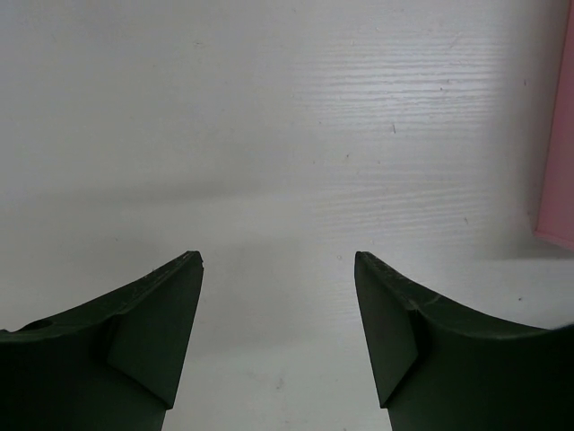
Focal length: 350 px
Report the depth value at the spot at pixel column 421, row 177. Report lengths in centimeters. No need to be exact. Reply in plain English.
The depth of the spot at pixel column 421, row 177 is 23 centimetres.
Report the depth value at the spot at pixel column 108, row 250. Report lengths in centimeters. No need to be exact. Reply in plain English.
The depth of the spot at pixel column 108, row 250 is 24 centimetres.
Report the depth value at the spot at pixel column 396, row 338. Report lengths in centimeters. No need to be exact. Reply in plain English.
The depth of the spot at pixel column 396, row 338 is 9 centimetres.
